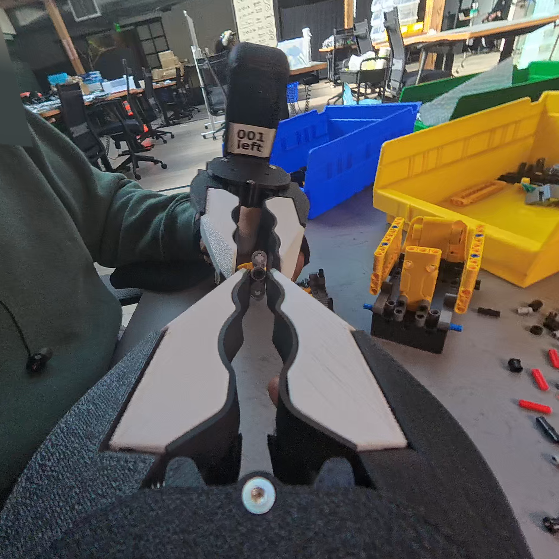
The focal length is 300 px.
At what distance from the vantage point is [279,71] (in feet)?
0.741

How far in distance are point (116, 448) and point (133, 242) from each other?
0.360 m

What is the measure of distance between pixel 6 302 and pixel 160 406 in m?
0.207

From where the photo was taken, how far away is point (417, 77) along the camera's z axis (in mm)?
2985

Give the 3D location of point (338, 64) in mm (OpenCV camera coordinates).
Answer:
(836, -3093, 4688)

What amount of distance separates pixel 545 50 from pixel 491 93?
5576 millimetres

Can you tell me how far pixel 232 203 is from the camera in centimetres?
23.0

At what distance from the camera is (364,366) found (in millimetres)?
82

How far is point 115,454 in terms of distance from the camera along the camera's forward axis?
2.24 inches

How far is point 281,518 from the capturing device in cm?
4.6

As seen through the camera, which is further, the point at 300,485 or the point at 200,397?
the point at 300,485

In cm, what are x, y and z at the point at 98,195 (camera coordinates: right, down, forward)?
(-22.1, -10.0, 36.0)

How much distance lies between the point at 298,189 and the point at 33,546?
10.34 inches

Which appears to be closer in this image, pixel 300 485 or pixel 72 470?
pixel 72 470

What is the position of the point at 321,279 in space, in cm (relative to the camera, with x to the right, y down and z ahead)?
(4.3, 0.2, 31.7)

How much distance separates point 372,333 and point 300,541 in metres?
0.241

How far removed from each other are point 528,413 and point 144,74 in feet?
18.529

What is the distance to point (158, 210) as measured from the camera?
0.366m

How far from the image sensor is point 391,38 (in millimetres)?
2933

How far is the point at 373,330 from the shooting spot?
0.267 metres
